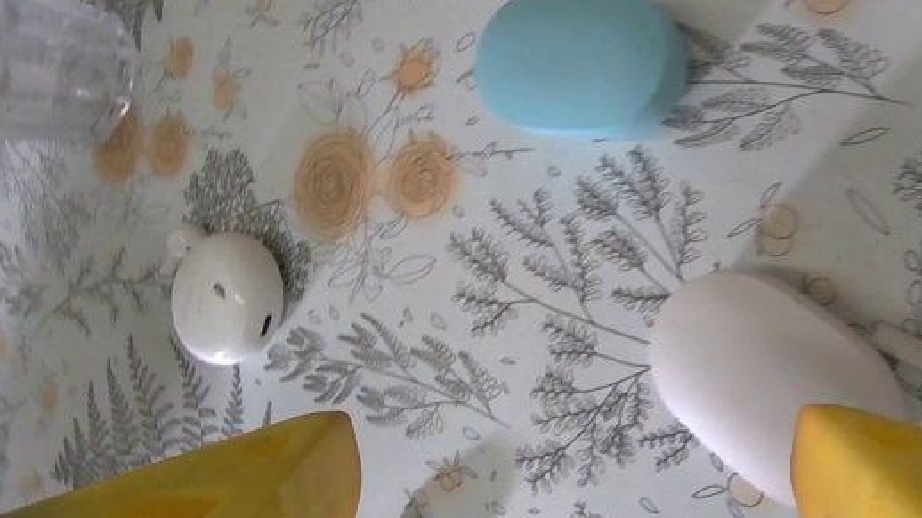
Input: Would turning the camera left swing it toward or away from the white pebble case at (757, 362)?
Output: Away from
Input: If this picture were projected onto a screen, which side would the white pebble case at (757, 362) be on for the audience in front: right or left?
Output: Right
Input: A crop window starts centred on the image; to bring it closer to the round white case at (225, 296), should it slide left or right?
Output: Left
